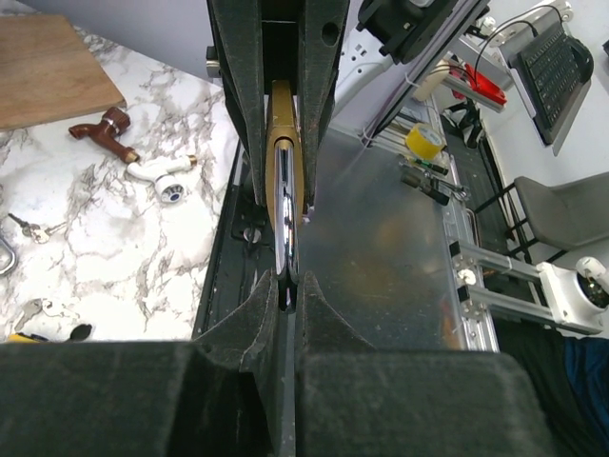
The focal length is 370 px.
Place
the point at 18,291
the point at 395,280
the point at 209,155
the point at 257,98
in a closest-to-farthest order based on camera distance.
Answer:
the point at 257,98
the point at 18,291
the point at 209,155
the point at 395,280

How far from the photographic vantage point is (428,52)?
2.370 ft

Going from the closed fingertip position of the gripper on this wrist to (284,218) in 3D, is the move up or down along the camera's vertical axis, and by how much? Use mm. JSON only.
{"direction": "up", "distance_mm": 25}

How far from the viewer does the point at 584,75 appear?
0.760m

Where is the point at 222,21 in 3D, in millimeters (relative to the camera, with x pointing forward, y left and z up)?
(159, 37, 91)

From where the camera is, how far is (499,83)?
742mm

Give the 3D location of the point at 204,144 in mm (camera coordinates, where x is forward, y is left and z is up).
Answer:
(692, 191, 165)

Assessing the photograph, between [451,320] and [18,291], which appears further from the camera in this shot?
[451,320]

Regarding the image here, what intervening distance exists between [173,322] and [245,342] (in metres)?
0.478

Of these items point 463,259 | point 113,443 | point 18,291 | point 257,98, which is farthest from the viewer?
point 463,259

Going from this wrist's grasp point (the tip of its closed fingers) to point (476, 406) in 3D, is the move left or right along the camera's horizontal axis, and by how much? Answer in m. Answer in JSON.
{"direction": "right", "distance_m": 0.021}

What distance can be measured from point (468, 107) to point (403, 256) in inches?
101.38

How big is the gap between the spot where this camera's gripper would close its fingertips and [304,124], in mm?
77

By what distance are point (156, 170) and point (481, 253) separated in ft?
2.321

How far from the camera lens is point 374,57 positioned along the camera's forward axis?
0.492 metres

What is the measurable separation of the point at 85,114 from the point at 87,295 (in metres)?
0.313

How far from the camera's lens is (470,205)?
243.6 centimetres

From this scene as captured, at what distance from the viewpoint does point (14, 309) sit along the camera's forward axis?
0.441m

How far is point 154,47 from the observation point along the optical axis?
2.451 feet

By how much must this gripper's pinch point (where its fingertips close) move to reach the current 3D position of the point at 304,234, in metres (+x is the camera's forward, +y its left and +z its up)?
(0.540, -0.003, 0.016)

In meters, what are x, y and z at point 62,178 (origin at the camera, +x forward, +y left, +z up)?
(0.543, 0.360, 0.080)

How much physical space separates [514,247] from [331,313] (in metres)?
2.661

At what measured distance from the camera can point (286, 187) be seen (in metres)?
0.169

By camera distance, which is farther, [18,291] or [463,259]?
[463,259]

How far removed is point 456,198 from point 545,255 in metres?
1.627

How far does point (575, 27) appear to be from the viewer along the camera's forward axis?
240.4cm

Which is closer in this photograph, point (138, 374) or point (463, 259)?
point (138, 374)
